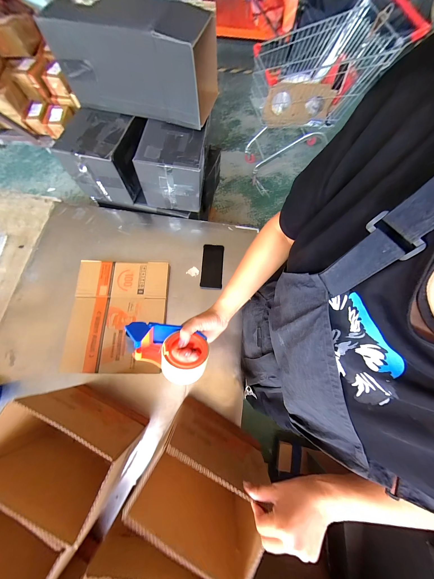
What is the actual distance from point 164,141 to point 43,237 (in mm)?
565

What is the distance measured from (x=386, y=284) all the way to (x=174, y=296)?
1.948 feet

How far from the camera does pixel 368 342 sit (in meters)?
0.20

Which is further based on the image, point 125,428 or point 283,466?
point 283,466

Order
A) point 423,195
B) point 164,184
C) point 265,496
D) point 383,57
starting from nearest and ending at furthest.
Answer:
point 423,195, point 265,496, point 164,184, point 383,57

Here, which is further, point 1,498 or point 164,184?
point 164,184

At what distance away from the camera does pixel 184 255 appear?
0.74 meters

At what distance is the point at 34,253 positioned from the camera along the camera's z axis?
750 mm

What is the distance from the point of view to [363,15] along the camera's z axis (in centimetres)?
149.0

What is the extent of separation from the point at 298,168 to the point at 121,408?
102.15 inches

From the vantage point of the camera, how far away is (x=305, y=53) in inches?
62.34

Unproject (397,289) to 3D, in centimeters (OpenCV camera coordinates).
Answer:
(14.4, 0.0, 16.3)

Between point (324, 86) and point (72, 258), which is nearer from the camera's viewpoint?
point (72, 258)

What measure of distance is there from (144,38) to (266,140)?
7.212 feet

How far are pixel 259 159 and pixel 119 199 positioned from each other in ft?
6.29

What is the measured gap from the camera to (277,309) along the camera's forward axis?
1.135 feet

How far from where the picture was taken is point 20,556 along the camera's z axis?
404mm

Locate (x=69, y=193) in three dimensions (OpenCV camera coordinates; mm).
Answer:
(-1550, -1002, 2138)

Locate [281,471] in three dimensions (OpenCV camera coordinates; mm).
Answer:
(354, 1001, 1126)

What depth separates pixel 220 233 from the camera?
0.77 meters

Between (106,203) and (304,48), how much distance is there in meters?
2.02

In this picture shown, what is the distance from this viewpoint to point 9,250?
0.82 metres

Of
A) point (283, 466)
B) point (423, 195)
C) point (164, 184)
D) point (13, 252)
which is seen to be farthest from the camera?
point (283, 466)
